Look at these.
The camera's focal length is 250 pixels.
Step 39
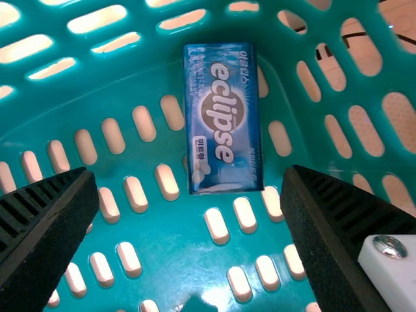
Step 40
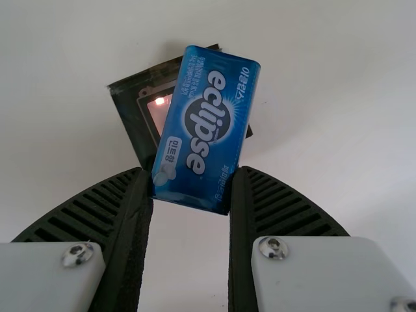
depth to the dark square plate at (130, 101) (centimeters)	14.7
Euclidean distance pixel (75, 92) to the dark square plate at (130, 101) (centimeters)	3.2
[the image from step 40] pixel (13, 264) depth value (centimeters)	6.2
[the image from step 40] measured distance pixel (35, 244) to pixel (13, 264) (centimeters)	0.6
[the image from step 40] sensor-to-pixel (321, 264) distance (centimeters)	6.2
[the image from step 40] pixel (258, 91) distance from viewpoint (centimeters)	15.4
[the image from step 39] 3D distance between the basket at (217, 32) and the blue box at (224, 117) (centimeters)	4.6
